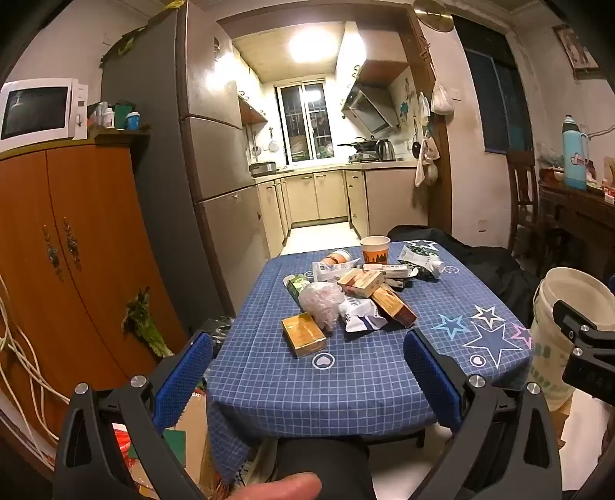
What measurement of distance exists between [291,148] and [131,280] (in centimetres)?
330.9

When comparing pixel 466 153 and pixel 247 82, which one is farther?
pixel 247 82

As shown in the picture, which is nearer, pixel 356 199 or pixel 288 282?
pixel 288 282

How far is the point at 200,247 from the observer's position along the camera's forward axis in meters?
0.877

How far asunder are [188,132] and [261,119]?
2.694m

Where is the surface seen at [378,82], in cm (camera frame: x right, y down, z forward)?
(70.6, -177.3, 178.0)

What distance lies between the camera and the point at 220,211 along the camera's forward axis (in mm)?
922

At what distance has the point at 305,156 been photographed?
3.441 metres

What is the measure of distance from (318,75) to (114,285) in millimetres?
3737

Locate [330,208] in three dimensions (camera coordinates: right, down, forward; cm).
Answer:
(32.3, -72.7, 322.7)

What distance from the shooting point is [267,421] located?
11.06 inches

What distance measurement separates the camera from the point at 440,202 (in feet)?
4.883

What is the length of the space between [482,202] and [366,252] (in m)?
1.474

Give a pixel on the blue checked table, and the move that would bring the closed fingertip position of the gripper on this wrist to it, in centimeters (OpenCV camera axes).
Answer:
(369, 369), offset (9.3, 12.7, 18.6)

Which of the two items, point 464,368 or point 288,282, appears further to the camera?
point 288,282

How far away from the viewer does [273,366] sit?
13.91 inches

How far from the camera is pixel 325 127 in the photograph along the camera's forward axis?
10.664 ft

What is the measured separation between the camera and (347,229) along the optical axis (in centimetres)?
293.4
